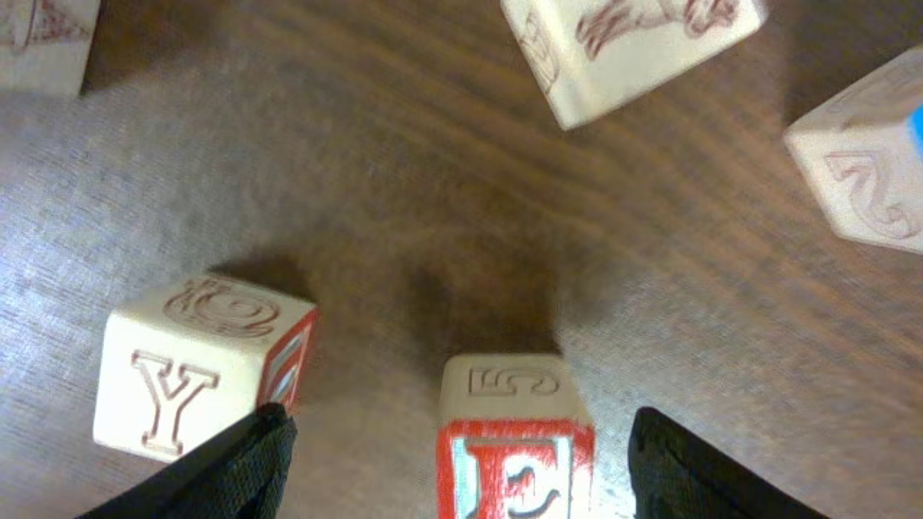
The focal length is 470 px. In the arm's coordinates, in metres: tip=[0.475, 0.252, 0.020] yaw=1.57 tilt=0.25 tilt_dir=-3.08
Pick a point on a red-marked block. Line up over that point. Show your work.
Red-marked block: at (517, 437)
Where the gripper would land: (456, 429)
Offset right in the picture ≈ 0.012 m
Offset up in the picture ≈ 0.002 m
Picture right, in the arm's axes = (cos(yaw), sin(yaw)) = (cos(1.57), sin(1.57)) = (0.001, 1.000)
Picture up, in the arm's axes = (-sin(yaw), cos(yaw)) = (-1.000, 0.001)
Move = offset right · picture right + offset up · picture up = 0.012 · (0.001, 1.000) + 0.002 · (-1.000, 0.001) = (-0.002, 0.012) m
New position = tip + move = (0.475, 0.252) + (-0.002, 0.012) = (0.473, 0.264) m
Distance to move = √((-0.002)² + 0.012²) = 0.012 m
Lined up already (within 0.02 m)? 0.012 < 0.02, so yes
